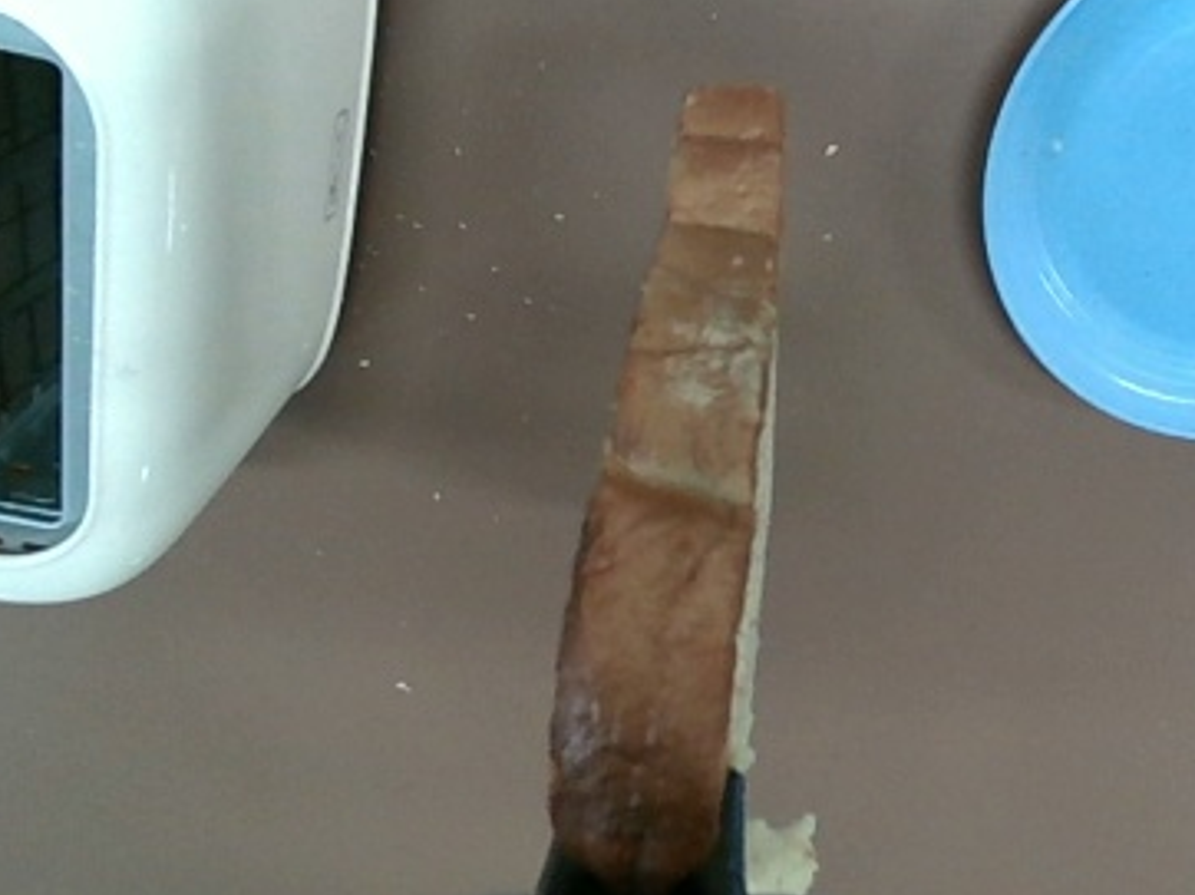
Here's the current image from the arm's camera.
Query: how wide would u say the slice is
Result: 18 mm
